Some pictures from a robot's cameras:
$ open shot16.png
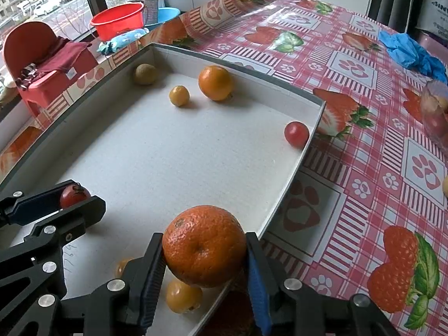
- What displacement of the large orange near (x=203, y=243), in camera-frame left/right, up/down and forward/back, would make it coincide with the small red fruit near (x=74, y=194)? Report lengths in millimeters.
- Left: 85 mm, up: 17 mm, forward: 43 mm
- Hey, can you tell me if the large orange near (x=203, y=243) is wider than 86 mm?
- No
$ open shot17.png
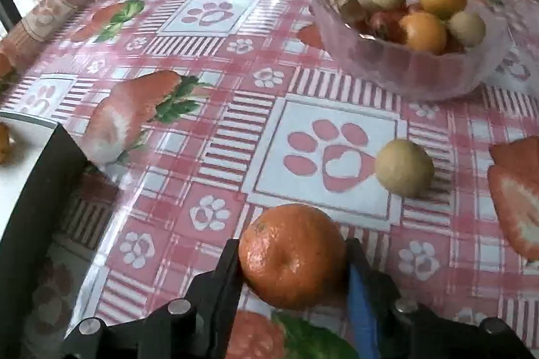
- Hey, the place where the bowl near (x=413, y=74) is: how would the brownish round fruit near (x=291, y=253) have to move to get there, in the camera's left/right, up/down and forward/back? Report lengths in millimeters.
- Right: 62 mm, up: 76 mm, forward: 43 mm
